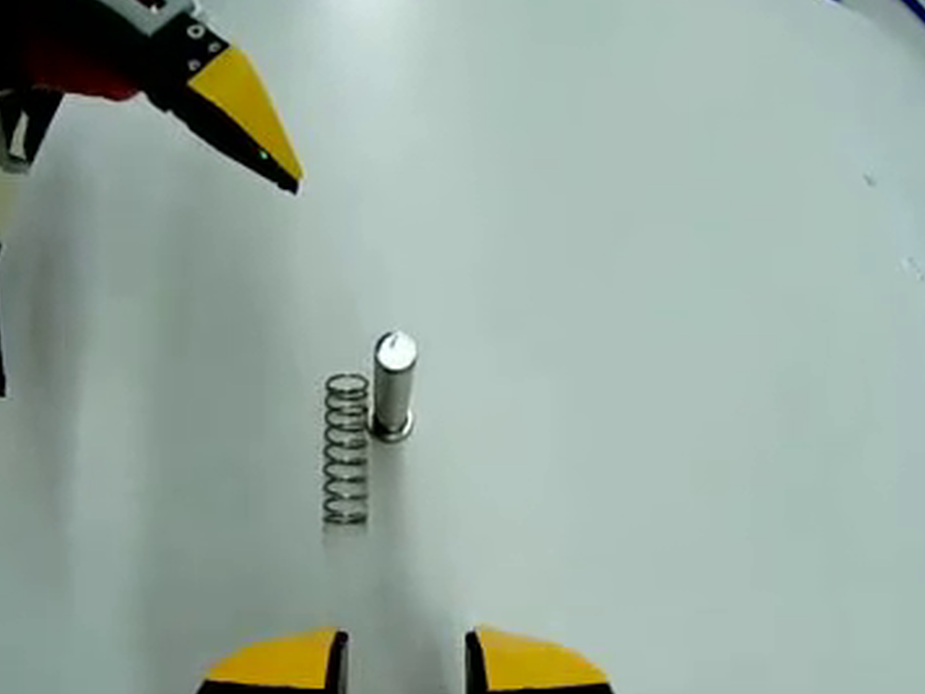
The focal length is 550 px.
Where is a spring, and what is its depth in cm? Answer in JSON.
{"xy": [349, 388], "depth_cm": 19.9}
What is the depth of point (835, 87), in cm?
36.2
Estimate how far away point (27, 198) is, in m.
0.237
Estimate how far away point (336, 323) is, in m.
0.213
